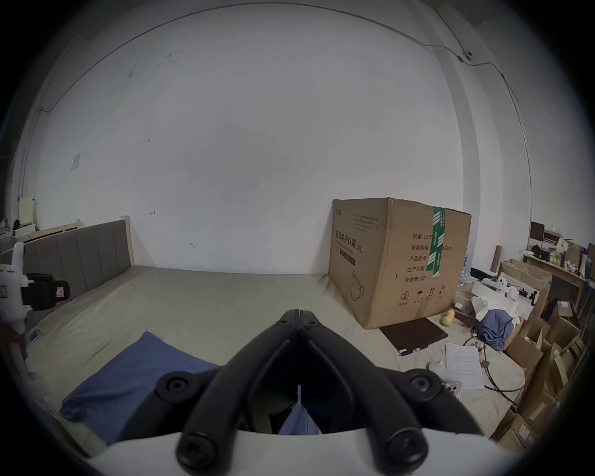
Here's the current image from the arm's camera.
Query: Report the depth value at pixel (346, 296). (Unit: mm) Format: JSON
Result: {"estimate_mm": 823}
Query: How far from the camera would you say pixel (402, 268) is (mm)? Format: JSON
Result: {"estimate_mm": 554}
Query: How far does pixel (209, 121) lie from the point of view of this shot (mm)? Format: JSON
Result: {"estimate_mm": 908}
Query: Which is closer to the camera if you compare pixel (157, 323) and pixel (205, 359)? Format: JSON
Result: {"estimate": "pixel (205, 359)"}
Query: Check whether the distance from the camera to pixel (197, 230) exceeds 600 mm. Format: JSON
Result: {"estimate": true}
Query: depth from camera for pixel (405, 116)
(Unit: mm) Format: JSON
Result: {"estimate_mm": 1018}
